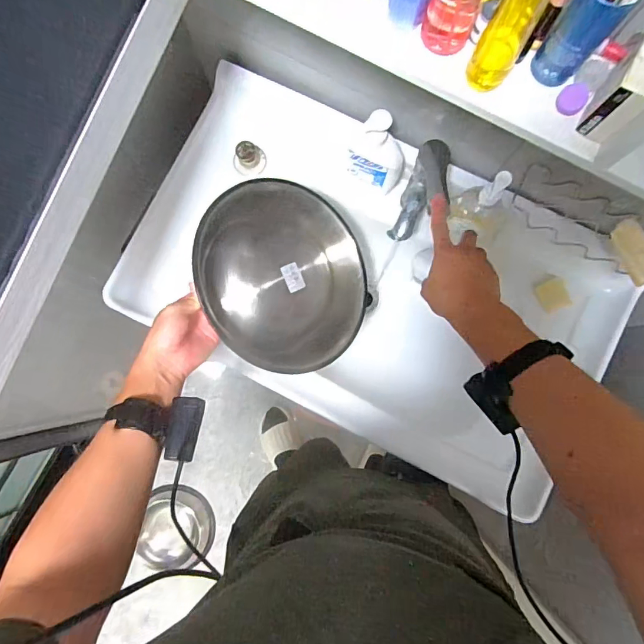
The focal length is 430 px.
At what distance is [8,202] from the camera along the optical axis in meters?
0.35

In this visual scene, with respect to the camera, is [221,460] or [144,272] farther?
[221,460]

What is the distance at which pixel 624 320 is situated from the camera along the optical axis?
690 mm

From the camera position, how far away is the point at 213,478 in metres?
1.42

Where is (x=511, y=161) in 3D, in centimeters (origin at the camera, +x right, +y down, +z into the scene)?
(28.4, -24.2, 64.3)

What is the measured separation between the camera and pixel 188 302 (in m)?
0.56

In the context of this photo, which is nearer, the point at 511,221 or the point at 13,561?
the point at 13,561

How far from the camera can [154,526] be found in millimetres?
1359

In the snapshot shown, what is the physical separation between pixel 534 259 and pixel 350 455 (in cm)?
87.7

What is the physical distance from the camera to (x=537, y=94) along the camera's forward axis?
1.578ft

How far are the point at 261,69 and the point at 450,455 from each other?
75.4 centimetres

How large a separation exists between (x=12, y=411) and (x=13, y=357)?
0.53m

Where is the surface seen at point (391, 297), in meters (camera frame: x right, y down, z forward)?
(0.137, -0.048, 0.850)

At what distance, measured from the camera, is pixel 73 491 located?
40.0 cm

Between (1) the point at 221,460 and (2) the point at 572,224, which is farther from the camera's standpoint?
(1) the point at 221,460

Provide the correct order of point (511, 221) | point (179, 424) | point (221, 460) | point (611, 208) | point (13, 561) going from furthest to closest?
point (221, 460), point (511, 221), point (611, 208), point (179, 424), point (13, 561)

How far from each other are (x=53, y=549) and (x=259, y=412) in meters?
1.07

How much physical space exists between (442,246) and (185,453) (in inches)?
15.11

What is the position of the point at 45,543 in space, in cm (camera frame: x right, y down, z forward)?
(-23.5, 18.9, 36.5)

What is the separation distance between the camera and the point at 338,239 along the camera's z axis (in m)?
0.68

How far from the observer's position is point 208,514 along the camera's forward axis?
4.647 feet

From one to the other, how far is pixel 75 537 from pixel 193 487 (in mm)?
1097

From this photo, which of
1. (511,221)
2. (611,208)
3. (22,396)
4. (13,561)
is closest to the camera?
(13,561)
